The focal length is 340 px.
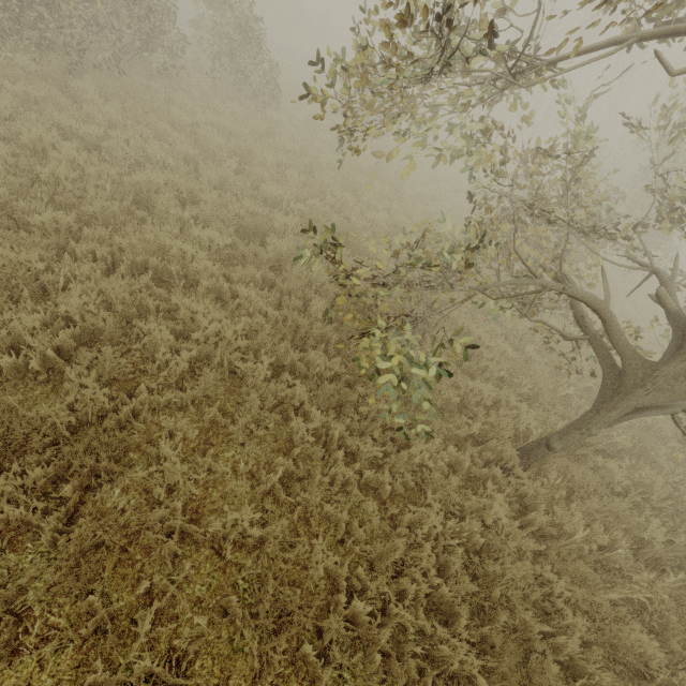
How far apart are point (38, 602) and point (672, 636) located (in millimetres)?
6670

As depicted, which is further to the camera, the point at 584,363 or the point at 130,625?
the point at 584,363

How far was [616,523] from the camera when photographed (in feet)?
16.4

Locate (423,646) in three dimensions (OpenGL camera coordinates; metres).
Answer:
(0.81, -3.02, -3.41)

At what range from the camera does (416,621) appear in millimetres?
3256

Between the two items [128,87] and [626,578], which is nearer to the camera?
[626,578]

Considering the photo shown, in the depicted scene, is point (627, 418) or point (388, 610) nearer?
point (388, 610)

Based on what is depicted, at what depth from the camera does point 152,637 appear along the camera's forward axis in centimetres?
277

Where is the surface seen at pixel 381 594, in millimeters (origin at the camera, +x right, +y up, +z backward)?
(400, -2642, -3605)

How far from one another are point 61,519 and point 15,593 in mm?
519

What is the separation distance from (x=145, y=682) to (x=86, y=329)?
352cm

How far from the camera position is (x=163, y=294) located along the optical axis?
16.6ft

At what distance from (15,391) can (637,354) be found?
6.74m

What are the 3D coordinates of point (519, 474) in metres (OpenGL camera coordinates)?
(2.55, -1.90, -4.96)

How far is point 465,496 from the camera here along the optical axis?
4273 millimetres

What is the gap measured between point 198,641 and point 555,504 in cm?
481

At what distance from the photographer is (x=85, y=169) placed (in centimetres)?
615

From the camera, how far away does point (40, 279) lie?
4.30 metres

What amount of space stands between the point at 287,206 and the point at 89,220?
14.7ft

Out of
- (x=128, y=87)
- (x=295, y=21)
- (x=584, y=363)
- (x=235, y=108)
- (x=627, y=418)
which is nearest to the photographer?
(x=627, y=418)

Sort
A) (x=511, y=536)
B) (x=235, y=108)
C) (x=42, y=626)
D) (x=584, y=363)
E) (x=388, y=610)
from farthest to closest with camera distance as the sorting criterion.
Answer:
(x=235, y=108) > (x=584, y=363) > (x=511, y=536) > (x=388, y=610) > (x=42, y=626)

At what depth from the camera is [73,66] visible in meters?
8.51

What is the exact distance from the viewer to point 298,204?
26.1 ft
